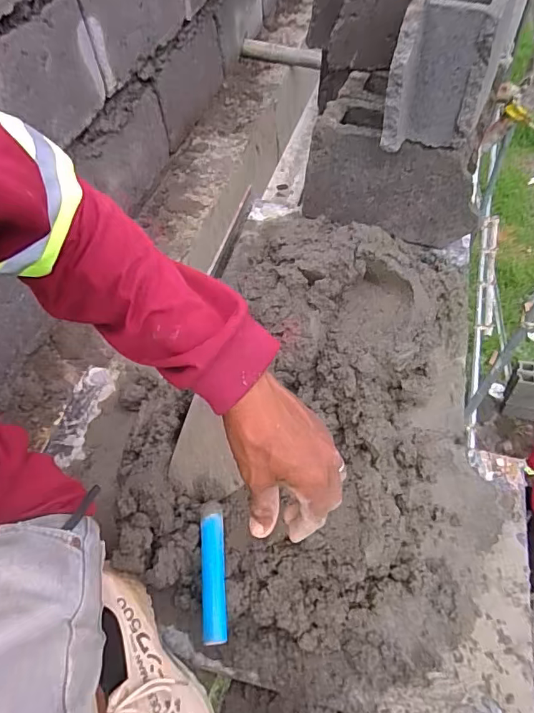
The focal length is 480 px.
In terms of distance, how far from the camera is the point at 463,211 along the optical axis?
0.91 m

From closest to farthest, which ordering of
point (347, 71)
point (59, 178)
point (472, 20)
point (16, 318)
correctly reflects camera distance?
point (59, 178) → point (472, 20) → point (16, 318) → point (347, 71)

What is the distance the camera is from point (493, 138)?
1650 mm

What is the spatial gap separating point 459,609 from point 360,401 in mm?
284

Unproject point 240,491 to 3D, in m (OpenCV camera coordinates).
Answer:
(-0.036, 0.185, 0.640)

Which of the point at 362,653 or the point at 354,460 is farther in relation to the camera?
the point at 354,460

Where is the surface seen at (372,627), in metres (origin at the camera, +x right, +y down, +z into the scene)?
(0.127, 0.327, 0.557)

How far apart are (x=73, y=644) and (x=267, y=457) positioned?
185mm

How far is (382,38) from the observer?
0.96 metres

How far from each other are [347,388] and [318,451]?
0.990ft

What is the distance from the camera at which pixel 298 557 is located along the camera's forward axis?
54.5 centimetres

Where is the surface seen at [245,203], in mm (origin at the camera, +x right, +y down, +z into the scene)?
(-50, -356, 1134)

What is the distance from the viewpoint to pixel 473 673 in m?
0.54

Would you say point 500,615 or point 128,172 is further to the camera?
point 128,172

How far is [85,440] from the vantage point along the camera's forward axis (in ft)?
2.36

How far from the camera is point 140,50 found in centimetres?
110.3

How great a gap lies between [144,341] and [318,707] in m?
0.46

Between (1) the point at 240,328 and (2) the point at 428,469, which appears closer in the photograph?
(1) the point at 240,328

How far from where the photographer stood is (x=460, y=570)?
60.3cm

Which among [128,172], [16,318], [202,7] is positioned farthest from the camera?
[202,7]

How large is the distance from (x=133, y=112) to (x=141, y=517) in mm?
956

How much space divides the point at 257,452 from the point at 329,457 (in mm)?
61

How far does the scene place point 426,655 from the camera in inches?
21.42
